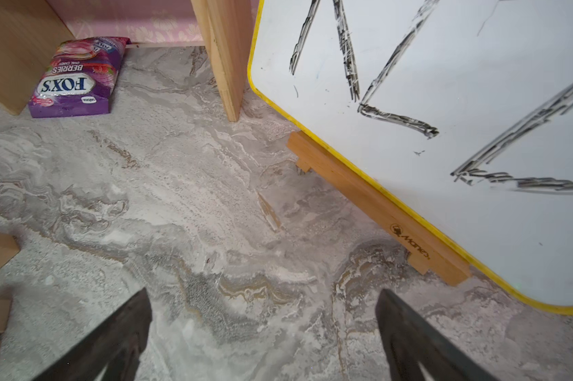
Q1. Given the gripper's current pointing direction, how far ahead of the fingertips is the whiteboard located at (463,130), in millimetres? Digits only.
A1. 101

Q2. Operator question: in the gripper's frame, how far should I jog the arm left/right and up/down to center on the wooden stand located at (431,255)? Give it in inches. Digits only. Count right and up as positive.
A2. (6, -2)

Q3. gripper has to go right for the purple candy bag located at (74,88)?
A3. Nope.

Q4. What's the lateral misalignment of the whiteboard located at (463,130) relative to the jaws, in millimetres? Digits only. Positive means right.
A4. 147

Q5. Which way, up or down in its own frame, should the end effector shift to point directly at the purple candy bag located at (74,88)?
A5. up

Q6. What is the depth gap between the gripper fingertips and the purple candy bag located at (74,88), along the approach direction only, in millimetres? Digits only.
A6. 323

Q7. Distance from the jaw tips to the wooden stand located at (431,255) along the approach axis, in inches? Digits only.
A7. 3

